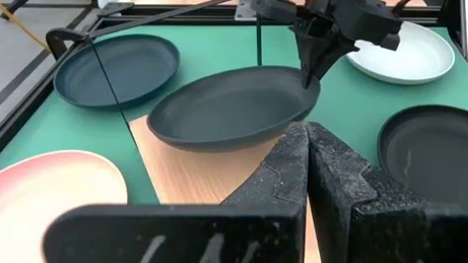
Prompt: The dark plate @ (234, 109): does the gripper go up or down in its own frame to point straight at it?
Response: To aim directly at the dark plate @ (234, 109), the end effector must shift, in its own frame, down.

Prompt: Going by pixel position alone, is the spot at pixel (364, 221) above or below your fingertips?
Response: In the image, the spot at pixel (364, 221) is below the fingertips.

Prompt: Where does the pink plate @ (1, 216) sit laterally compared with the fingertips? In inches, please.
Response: In the left-right direction, the pink plate @ (1, 216) is displaced from the claw by 12.4 in left.

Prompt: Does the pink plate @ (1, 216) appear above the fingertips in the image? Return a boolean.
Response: False.

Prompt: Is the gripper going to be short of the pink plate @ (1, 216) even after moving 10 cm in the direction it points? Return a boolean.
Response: true

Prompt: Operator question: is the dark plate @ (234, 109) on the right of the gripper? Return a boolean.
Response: false

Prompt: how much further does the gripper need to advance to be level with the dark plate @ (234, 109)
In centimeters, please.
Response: The dark plate @ (234, 109) lies ahead of the gripper tips, along the gripper axis, by 25.8 cm.

